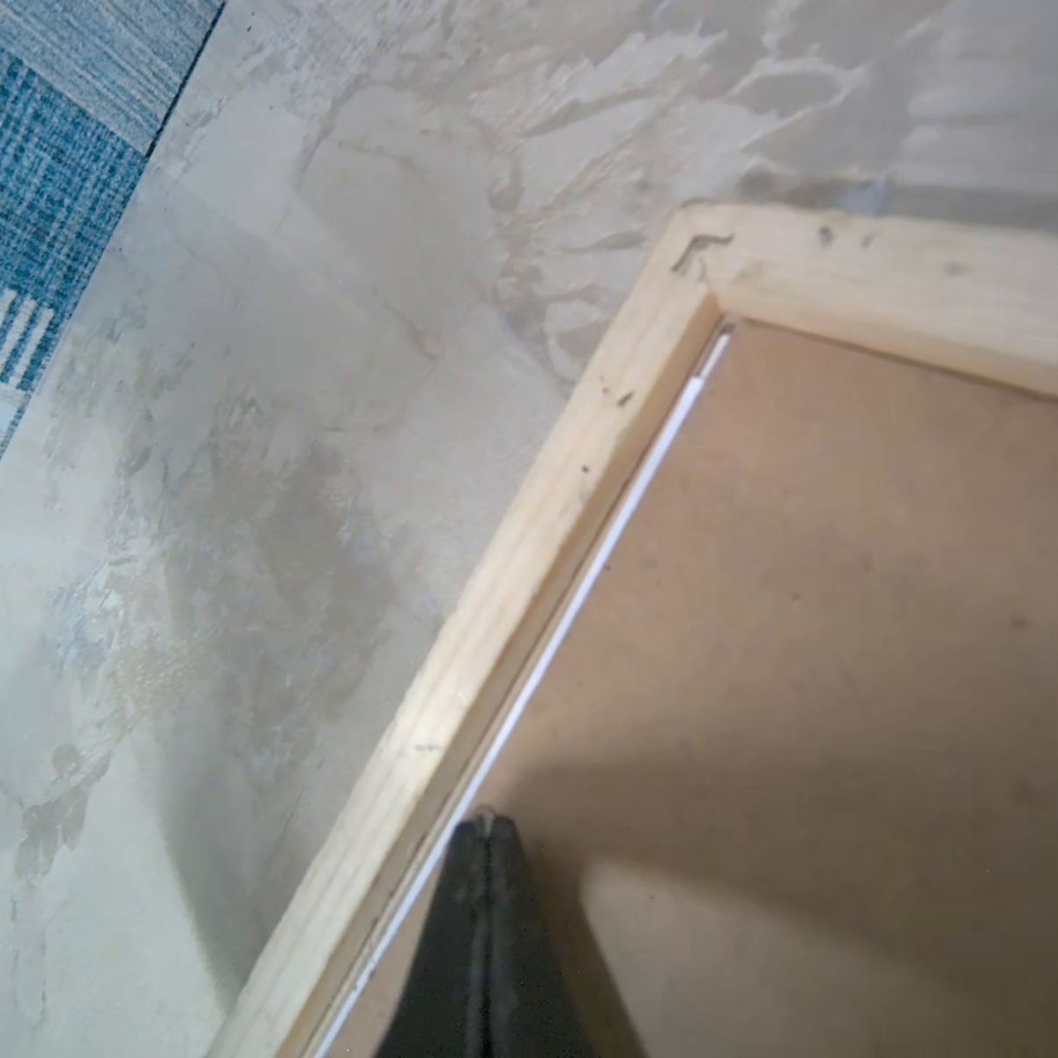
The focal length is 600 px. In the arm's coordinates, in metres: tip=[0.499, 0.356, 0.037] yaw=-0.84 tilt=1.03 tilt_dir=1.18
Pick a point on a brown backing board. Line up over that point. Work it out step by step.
Brown backing board: at (912, 780)
Going straight down, the gripper lands at: (537, 854)
Offset right in the picture ≈ 0.061 m
Offset up in the picture ≈ 0.010 m
Picture right, in the arm's axes = (cos(yaw), sin(yaw)) = (cos(-0.84), sin(-0.84)) = (0.667, -0.745)
Picture up, in the arm's axes = (-sin(yaw), cos(yaw)) = (0.745, 0.667)
Move = offset right * picture right + offset up * picture up = 0.061 * (0.667, -0.745) + 0.010 * (0.745, 0.667) = (0.048, -0.039) m
New position = tip + move = (0.499, 0.356) + (0.048, -0.039) = (0.547, 0.317) m
Length of the move = sqrt(0.048^2 + (-0.039)^2) = 0.062 m
Lined up already (within 0.02 m)? 0.062 >= 0.02, so no
